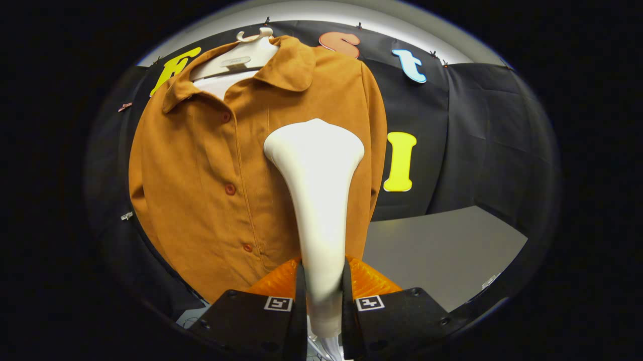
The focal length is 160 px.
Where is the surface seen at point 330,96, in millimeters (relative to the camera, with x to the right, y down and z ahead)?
(6, -131, 175)

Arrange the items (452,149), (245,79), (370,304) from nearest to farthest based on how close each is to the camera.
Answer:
(370,304)
(245,79)
(452,149)

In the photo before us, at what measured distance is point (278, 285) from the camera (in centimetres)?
8.7

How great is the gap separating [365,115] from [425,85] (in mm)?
800

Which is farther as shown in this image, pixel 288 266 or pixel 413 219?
pixel 413 219

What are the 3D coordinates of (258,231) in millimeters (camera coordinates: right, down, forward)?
(-87, 66, 195)

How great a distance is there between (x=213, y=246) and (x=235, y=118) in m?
0.206

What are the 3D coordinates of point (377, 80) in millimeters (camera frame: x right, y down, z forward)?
(227, -535, 547)

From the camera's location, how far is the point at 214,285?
7.66 inches

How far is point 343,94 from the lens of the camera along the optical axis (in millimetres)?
178

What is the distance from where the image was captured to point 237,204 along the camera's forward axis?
0.182 meters

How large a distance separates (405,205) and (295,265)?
805mm

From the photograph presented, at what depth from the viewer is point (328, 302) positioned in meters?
0.103

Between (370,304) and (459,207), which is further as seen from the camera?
(459,207)

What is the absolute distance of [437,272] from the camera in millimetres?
187

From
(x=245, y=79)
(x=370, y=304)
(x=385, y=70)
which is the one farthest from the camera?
(x=385, y=70)

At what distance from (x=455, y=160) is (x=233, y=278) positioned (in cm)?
108.0

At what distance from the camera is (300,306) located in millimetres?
66

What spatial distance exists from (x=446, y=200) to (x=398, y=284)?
2.780ft

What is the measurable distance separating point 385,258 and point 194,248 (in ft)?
1.036

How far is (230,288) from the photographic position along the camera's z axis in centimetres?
20.5

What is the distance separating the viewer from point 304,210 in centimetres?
11.6
